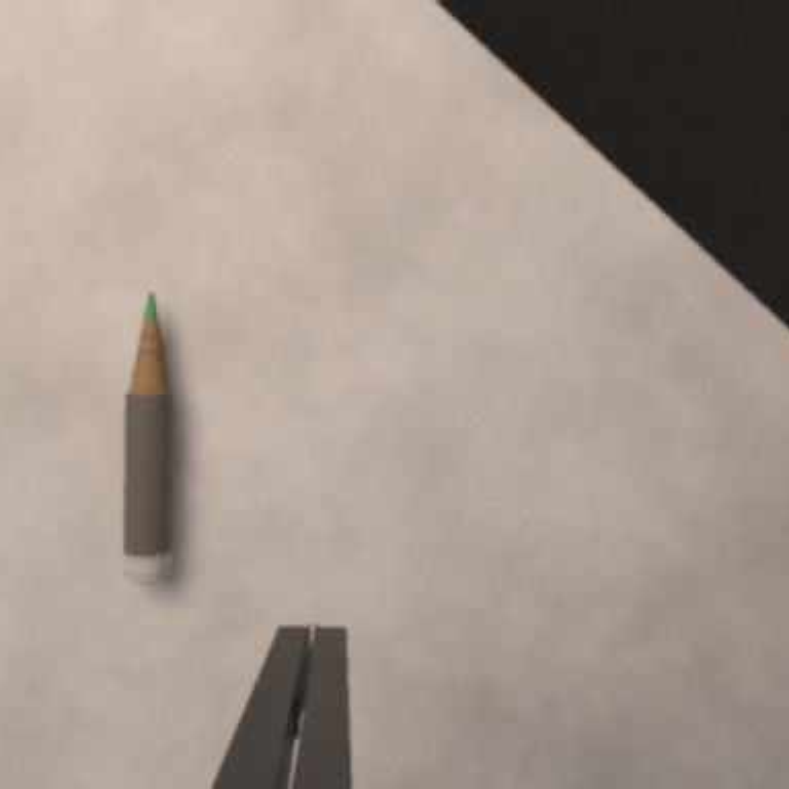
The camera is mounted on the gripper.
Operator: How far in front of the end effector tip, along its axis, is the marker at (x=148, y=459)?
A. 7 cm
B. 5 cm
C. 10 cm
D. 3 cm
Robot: A
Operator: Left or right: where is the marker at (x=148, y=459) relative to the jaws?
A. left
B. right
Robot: A
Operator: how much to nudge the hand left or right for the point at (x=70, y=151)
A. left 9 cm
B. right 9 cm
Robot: A
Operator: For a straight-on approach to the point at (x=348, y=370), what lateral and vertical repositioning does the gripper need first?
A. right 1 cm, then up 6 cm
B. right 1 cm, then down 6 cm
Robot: A
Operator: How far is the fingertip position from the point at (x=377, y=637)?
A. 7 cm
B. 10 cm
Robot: B
